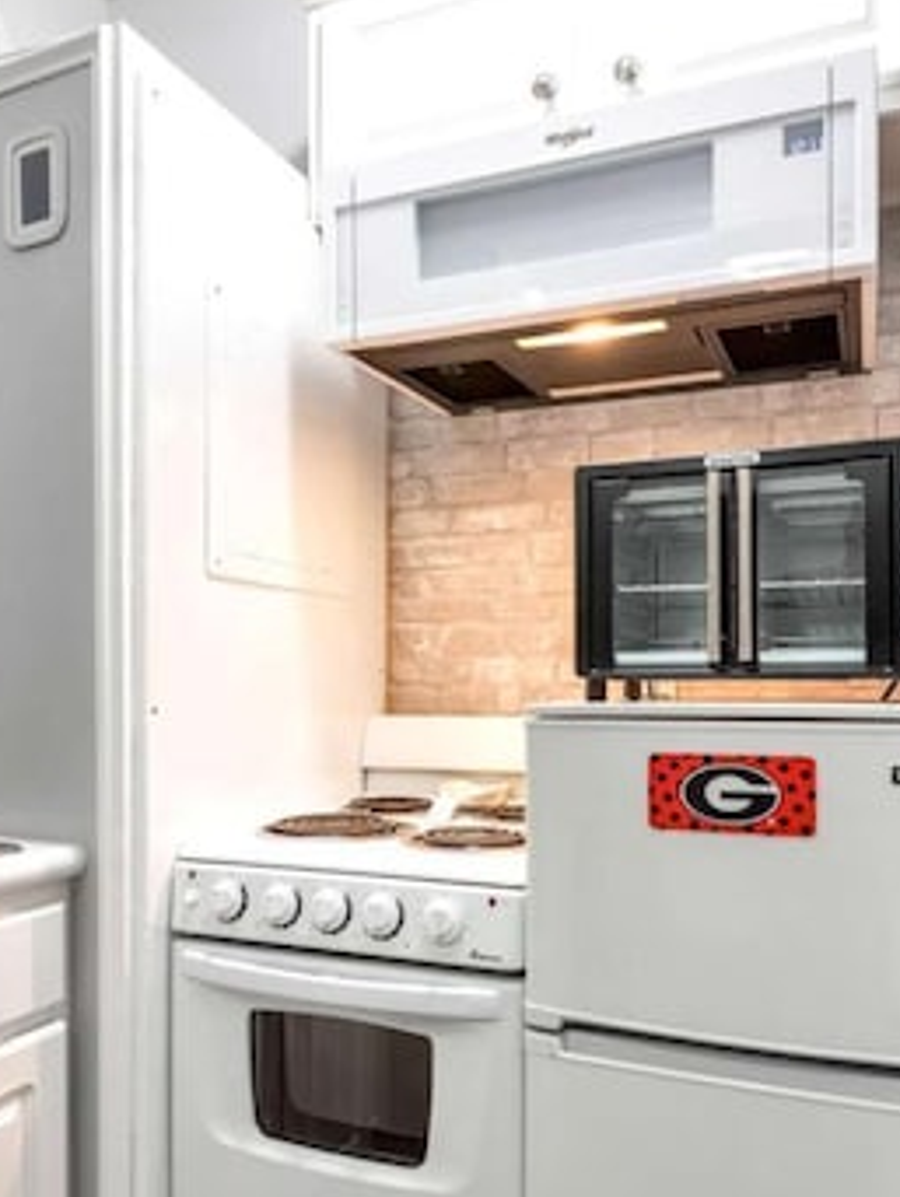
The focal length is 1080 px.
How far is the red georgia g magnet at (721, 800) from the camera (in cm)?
132.2
